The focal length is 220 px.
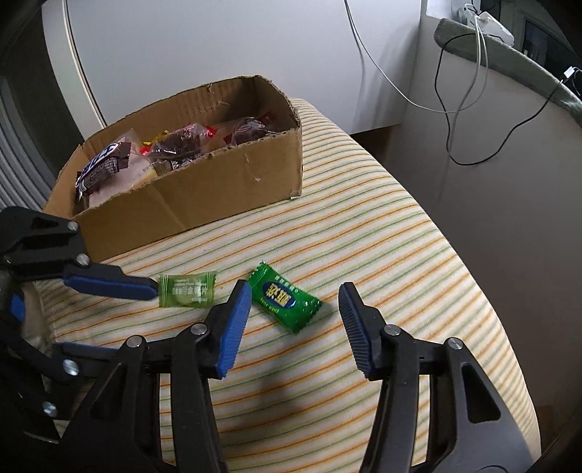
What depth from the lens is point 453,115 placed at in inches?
13.02

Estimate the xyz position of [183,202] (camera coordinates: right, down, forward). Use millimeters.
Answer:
(-75, -19, 139)

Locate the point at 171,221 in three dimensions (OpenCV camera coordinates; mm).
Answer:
(-90, -7, 149)

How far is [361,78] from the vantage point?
0.355 meters

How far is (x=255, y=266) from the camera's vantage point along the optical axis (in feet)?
0.487

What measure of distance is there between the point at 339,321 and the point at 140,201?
147 millimetres

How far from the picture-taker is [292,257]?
151mm

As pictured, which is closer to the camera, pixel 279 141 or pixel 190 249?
pixel 279 141

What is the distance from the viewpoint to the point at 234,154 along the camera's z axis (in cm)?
12.4

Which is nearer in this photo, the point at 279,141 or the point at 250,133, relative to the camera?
the point at 279,141

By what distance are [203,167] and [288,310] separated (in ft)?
0.322

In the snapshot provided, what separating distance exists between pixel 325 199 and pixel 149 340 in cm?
17.4

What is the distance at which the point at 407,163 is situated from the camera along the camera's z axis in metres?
0.531

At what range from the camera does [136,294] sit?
0.323 feet

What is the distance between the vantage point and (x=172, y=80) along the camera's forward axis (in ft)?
0.760

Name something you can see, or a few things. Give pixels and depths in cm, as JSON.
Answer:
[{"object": "dark green candy", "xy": [286, 298], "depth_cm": 12.9}, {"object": "striped cloth", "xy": [364, 226], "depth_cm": 16.2}]

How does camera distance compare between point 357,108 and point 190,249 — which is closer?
point 190,249

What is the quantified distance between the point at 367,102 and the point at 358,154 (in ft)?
0.978
